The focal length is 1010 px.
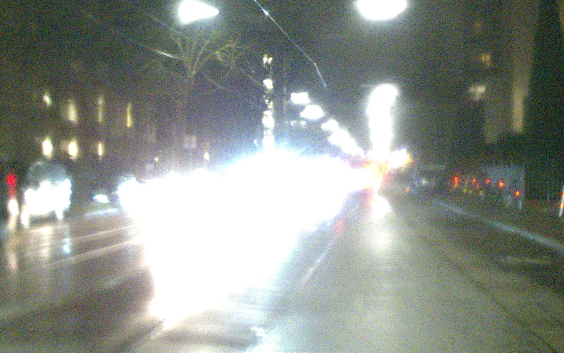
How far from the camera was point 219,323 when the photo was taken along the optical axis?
9988 mm

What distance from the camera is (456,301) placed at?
40.3 ft

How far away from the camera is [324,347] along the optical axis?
8.87 meters

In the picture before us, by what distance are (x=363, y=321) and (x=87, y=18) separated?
29143 millimetres

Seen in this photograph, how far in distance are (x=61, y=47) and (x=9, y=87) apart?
20798 millimetres

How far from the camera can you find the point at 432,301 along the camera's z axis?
1201 cm

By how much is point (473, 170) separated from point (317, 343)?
48117 mm

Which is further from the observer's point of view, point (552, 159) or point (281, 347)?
point (552, 159)

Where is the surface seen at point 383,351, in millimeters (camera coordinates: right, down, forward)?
(899, 1543, 8768)

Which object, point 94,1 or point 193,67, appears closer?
point 94,1

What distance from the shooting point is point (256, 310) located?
1096 centimetres

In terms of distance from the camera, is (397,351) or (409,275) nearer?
(397,351)

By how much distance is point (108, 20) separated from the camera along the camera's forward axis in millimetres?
38451

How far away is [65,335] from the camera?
30.8 feet

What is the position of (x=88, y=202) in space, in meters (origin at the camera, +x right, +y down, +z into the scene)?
(-7.19, 1.10, 37.83)

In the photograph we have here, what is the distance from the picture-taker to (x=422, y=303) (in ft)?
38.9

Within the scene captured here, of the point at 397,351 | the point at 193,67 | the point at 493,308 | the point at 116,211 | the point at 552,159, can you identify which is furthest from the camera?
the point at 193,67

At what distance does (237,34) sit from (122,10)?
1519 cm

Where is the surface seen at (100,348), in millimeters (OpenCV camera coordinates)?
(-1516, 1463, 8468)

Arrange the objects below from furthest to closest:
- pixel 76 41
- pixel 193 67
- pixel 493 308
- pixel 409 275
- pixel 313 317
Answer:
pixel 193 67 → pixel 76 41 → pixel 409 275 → pixel 493 308 → pixel 313 317

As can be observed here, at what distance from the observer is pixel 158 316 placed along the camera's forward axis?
10.1 m

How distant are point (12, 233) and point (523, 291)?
10482mm

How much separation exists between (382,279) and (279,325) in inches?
180
